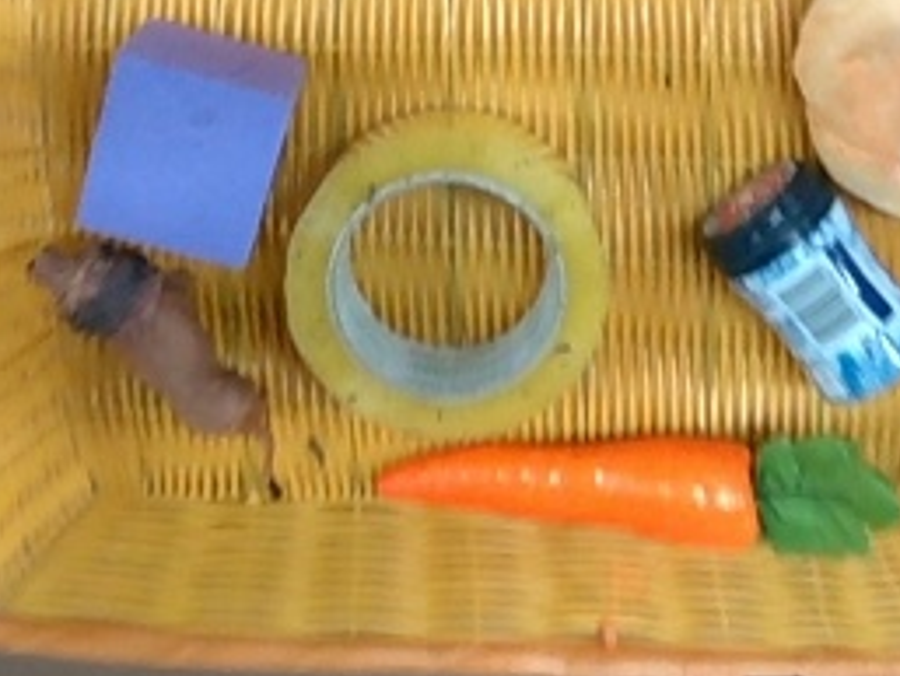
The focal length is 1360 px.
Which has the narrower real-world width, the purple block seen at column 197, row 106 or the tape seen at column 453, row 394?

The purple block.

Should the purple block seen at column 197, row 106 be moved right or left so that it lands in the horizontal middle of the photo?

Right.

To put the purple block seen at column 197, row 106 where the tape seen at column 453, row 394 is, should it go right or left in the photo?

Right.

